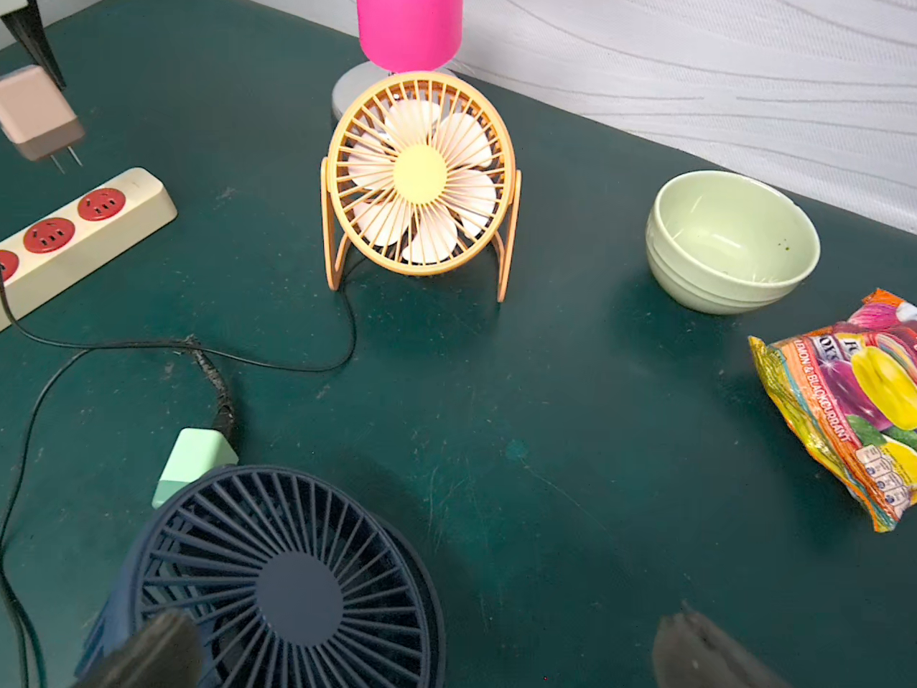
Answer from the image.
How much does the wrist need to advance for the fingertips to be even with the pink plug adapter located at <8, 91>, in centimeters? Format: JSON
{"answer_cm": 27.7}
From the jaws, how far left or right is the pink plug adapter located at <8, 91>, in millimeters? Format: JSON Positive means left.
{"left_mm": 260}
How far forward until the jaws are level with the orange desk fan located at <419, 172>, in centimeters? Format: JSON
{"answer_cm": 30.6}
